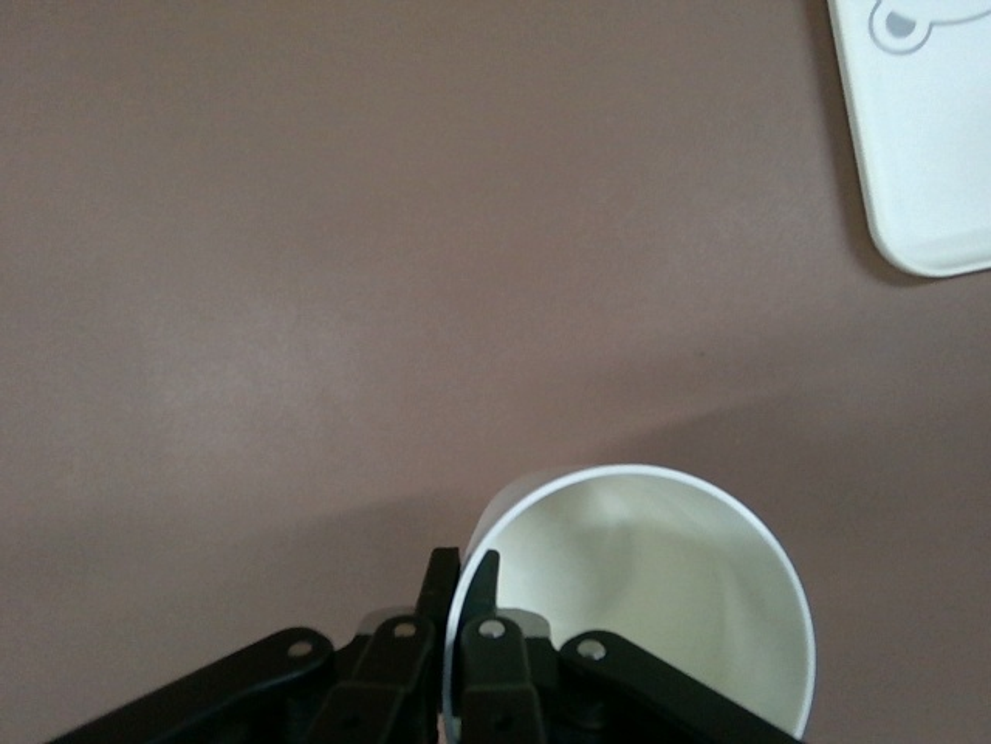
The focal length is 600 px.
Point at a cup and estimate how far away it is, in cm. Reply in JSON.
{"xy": [644, 554], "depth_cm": 19.2}
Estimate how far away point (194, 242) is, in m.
0.312
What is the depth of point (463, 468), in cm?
31.3
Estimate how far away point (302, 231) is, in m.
0.311
